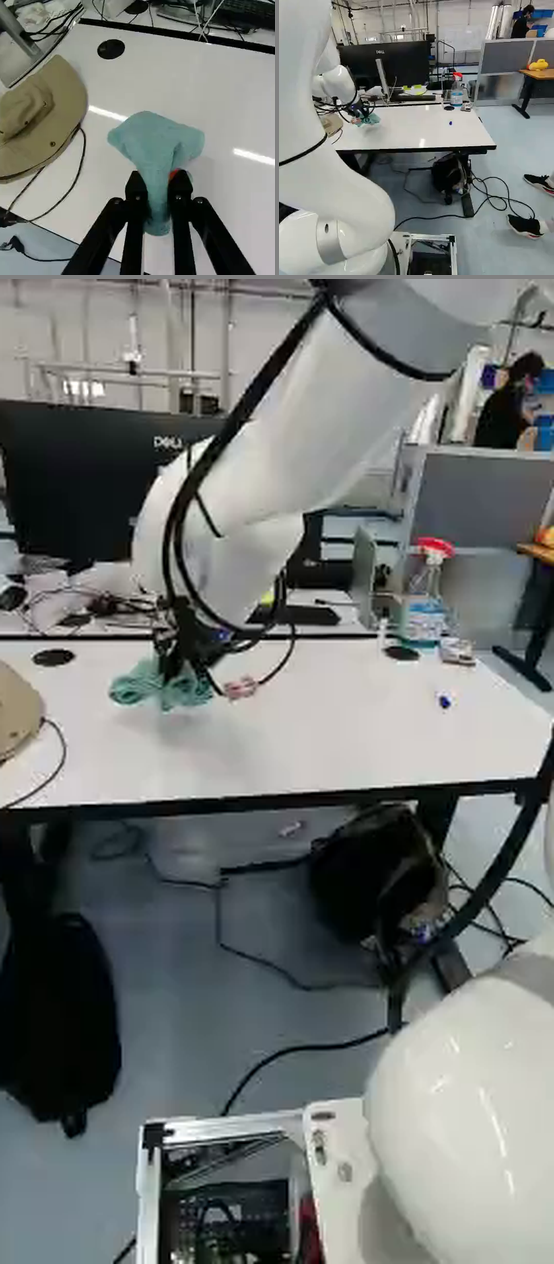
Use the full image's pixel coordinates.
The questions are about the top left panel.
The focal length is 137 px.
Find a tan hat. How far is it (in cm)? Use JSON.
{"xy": [37, 120], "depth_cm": 32.0}
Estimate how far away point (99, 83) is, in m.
0.388
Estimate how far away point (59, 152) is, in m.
0.317
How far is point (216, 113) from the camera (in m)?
0.338
